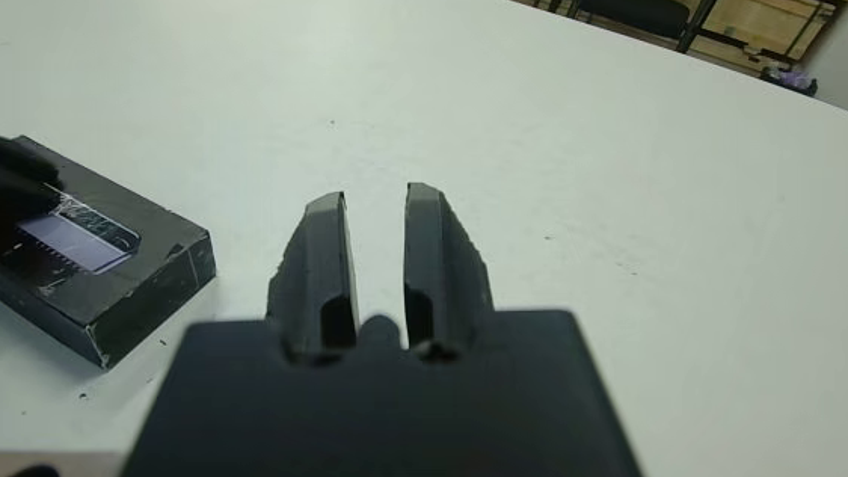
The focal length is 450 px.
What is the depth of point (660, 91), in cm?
43.0
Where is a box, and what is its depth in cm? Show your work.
Location: (100, 267)
Endpoints: (25, 316), (114, 183)
Apparent size = sqrt((114 - 25)^2 + (316 - 183)^2) = 160 px
Actual size ≈ 6.0 cm
Distance = focal length * actual size / apparent size = 450 * 6.0 / 160 = 16.9 cm
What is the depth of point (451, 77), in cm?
38.2
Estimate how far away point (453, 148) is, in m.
0.298
